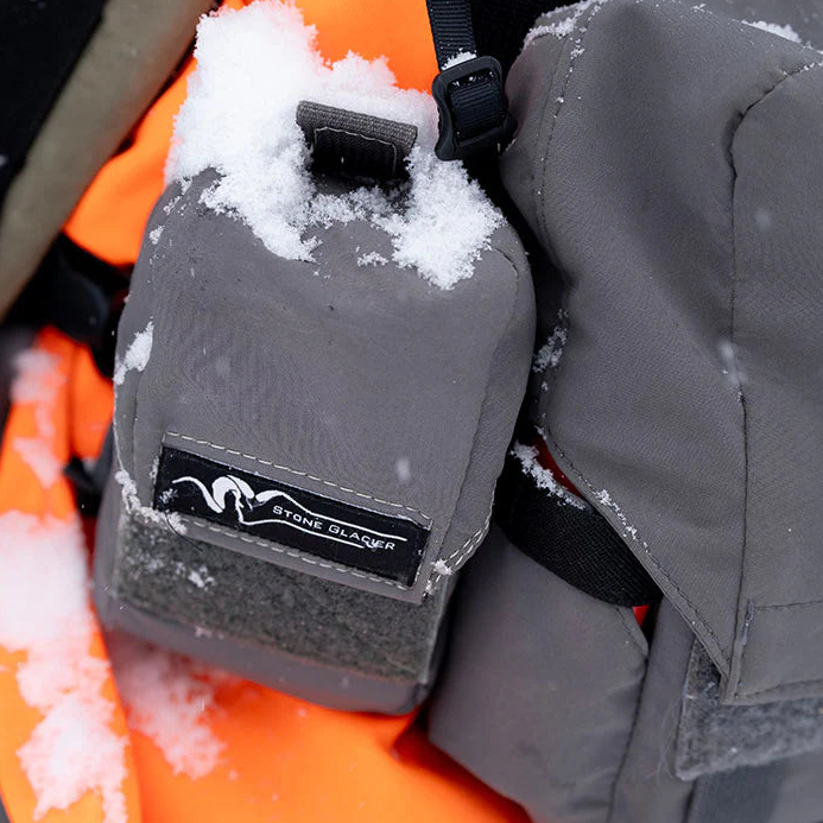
The width across the black plastic buckle near (448,115) works out to 2 centimeters.
A gripper closing on the gray rangefinder pouch needs an opening of about 10 centimeters.
In camera coordinates, the gray rangefinder pouch has a depth of 35 centimeters.
